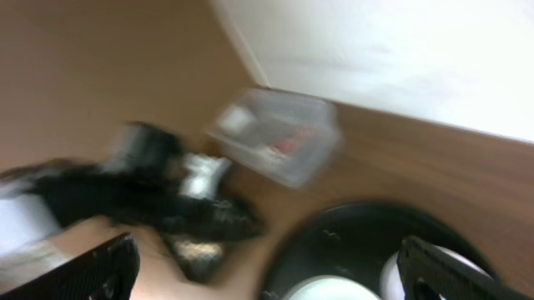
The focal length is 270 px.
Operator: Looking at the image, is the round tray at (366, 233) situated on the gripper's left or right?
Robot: right
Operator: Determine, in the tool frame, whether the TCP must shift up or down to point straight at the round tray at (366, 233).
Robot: down
